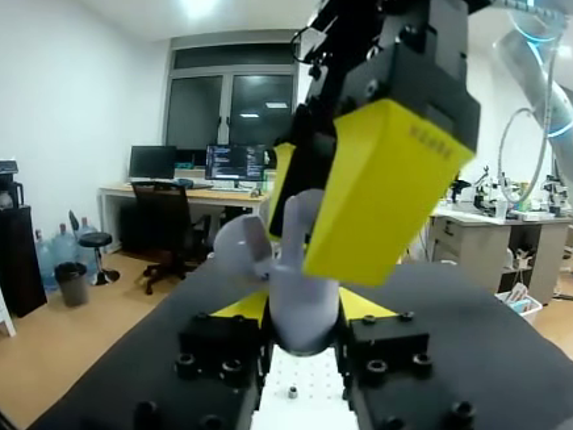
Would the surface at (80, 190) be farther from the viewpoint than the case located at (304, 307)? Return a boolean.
true
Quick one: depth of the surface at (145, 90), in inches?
The depth is 107.7 in.
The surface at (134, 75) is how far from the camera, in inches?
The depth is 98.5 in.
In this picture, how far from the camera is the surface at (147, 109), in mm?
Its depth is about 2836 mm.
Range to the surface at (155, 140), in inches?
Roughly 118.4 in from the viewpoint.
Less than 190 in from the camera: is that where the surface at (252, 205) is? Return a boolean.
true
